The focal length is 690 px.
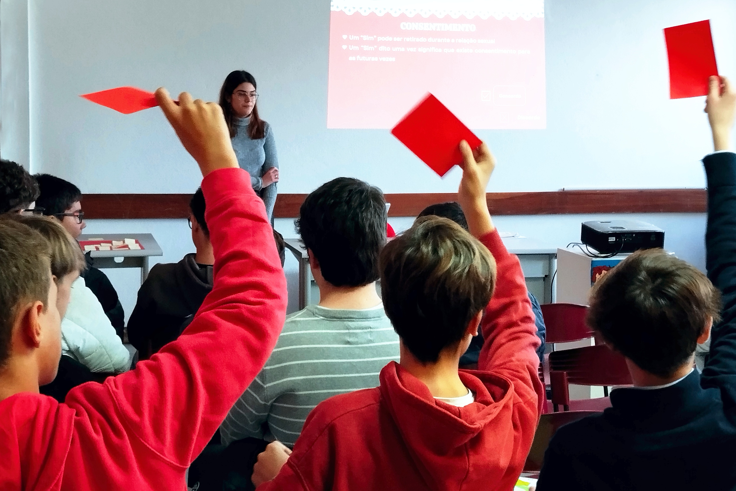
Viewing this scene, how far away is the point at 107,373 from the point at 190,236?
2793 mm

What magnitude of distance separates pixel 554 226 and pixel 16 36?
3688 mm

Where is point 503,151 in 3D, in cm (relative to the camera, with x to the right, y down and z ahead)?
(96, -66, 486)

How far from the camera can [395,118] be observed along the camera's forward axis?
15.3ft

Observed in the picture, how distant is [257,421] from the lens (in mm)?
1336

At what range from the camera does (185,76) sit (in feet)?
14.2

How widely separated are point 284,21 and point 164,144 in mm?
1106

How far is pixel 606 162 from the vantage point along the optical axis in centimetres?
502

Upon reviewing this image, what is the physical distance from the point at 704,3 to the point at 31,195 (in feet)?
16.1

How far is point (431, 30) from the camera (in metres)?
4.59

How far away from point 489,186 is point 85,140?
268cm

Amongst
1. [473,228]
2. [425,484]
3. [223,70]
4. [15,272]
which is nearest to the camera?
[15,272]

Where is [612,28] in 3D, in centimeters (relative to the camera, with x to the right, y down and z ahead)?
(174, -155, 492)

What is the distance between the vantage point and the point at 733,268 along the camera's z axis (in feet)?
3.59

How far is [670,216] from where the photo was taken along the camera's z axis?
5.14 meters

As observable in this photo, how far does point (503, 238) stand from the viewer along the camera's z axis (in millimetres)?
4367

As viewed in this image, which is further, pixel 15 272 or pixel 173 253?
pixel 173 253

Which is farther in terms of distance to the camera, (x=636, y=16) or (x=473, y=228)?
(x=636, y=16)

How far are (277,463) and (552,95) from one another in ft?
13.9

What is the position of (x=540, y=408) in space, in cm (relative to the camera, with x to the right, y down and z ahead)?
(28, 26, 110)

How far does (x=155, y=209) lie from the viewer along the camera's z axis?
4.41 m

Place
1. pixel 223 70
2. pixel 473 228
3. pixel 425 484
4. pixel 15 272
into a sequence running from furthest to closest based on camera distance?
pixel 223 70, pixel 473 228, pixel 425 484, pixel 15 272

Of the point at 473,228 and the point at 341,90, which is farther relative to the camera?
the point at 341,90
